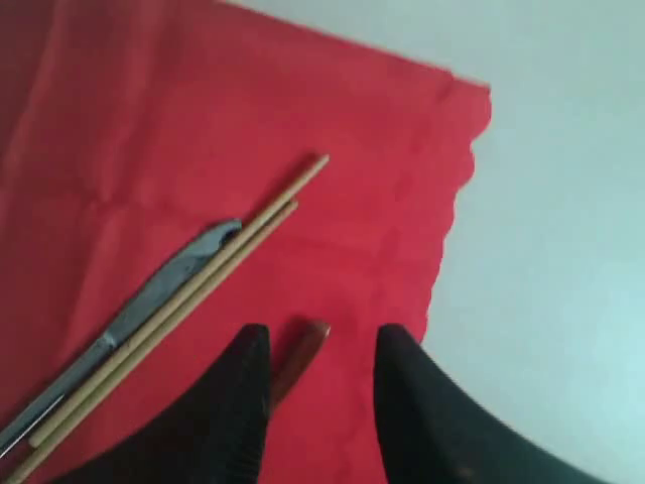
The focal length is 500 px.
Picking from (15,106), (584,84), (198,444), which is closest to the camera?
(198,444)

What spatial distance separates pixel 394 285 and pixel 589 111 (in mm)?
180

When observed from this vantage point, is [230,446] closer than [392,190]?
Yes

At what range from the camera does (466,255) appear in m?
0.316

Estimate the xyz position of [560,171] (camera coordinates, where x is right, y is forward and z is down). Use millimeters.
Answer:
(158, 330, -33)

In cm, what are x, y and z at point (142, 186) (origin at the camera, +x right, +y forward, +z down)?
(-10.3, 28.9, -2.1)

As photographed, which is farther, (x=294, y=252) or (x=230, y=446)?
(x=294, y=252)

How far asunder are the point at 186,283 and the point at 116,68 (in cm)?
13.3

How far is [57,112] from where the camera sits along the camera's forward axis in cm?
28.7

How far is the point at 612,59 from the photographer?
0.344 m

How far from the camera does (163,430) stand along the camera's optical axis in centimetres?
7.3

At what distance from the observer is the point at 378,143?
0.309 m

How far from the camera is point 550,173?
32.9cm

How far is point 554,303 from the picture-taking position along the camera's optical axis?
0.321 meters

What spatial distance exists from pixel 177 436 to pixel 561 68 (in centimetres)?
35.0

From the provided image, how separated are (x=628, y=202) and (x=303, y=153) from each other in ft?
0.721

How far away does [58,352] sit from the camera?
276 millimetres

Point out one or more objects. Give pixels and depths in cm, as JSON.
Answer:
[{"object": "spoon", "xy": [300, 355], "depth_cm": 29.2}]
